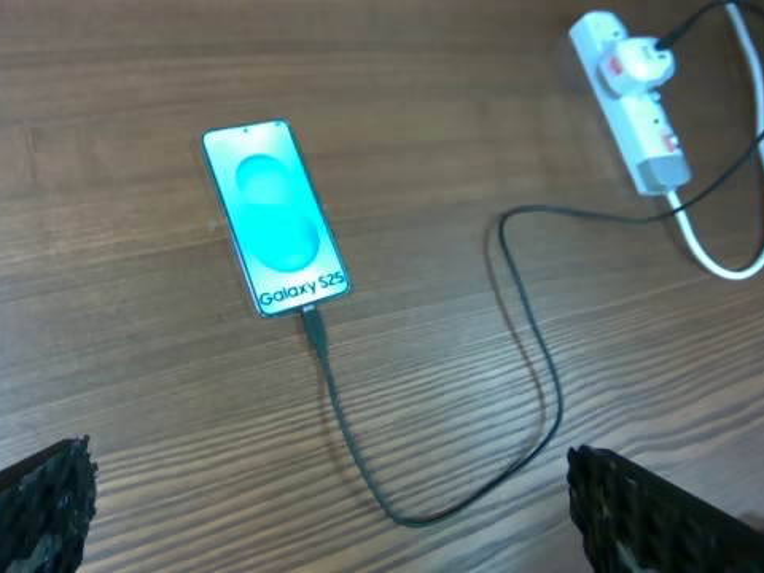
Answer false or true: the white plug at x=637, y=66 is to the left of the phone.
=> false
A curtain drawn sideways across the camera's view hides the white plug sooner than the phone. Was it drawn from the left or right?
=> right
